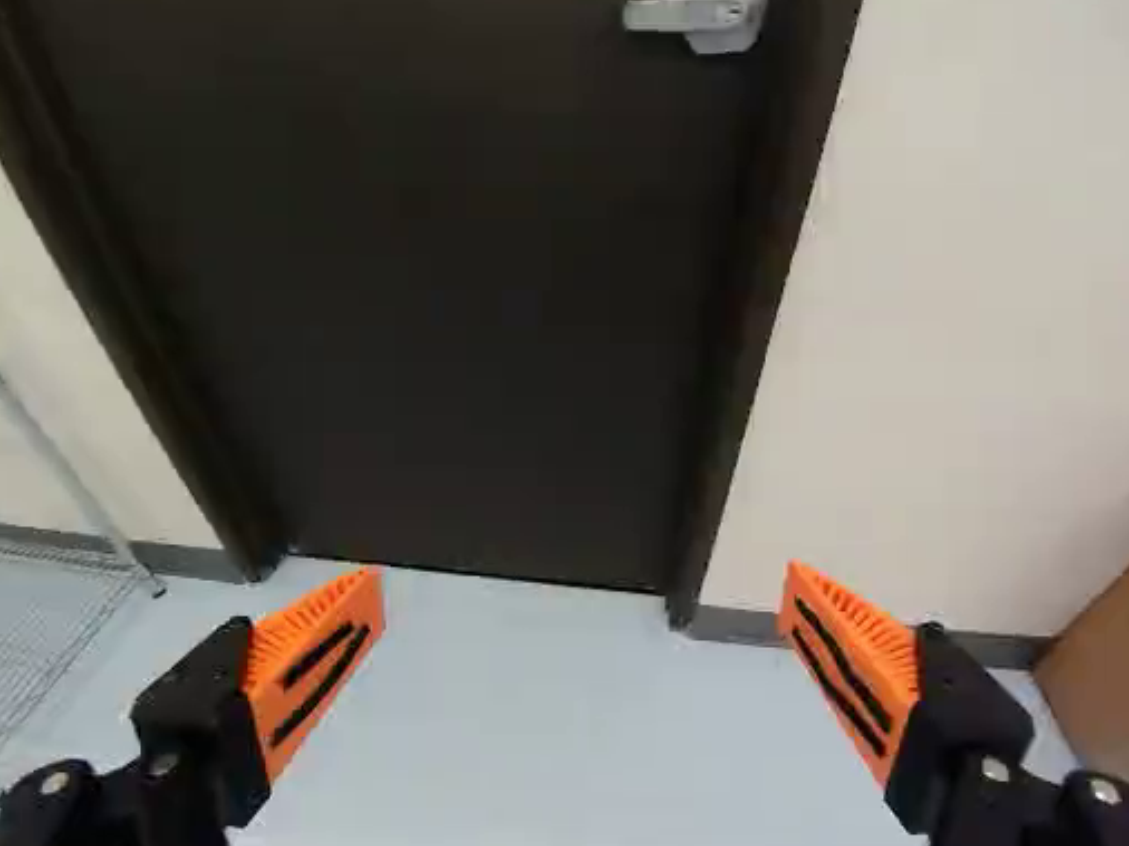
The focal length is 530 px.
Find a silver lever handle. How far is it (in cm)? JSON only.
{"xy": [706, 7], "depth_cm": 51.2}
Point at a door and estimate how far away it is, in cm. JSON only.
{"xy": [396, 253], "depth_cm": 75.0}
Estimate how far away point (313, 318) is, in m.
0.835
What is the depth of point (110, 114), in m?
0.687
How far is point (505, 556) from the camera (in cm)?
112.6
